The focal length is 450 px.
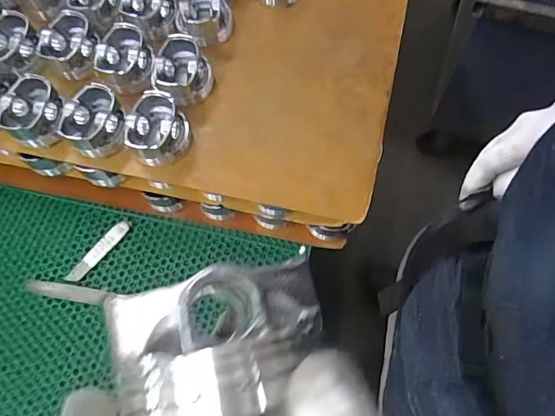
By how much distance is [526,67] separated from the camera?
1.094m

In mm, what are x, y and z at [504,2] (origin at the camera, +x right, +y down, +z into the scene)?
(422, -381, 805)

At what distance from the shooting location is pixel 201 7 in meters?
0.662

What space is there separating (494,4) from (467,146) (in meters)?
0.565

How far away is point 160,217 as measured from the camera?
2.213ft

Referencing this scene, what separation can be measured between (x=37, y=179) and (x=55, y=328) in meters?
0.217

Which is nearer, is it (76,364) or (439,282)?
(439,282)

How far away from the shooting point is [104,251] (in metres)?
0.653

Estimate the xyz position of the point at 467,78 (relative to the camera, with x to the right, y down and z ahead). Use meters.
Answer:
(0.497, -0.339, 1.140)

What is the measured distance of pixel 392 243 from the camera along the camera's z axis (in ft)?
4.223

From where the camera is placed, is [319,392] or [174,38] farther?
[174,38]

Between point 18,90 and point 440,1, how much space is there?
1.458m

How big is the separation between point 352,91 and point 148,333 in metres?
0.532

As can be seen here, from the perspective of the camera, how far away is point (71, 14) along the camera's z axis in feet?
2.038

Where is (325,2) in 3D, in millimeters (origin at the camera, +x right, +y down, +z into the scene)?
(75, -317, 685)

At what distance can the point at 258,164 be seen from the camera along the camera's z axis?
57.8 cm

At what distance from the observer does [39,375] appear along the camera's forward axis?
59.9 centimetres

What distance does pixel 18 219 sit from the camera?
68.3 cm

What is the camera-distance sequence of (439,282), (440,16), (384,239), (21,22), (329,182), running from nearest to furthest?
1. (439,282)
2. (329,182)
3. (21,22)
4. (384,239)
5. (440,16)

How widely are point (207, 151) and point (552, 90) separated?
1017mm

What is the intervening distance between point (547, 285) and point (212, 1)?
1.898ft

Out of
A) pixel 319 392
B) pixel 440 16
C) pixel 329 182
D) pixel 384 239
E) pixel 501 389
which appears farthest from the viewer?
pixel 440 16

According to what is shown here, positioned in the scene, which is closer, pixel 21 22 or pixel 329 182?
pixel 329 182
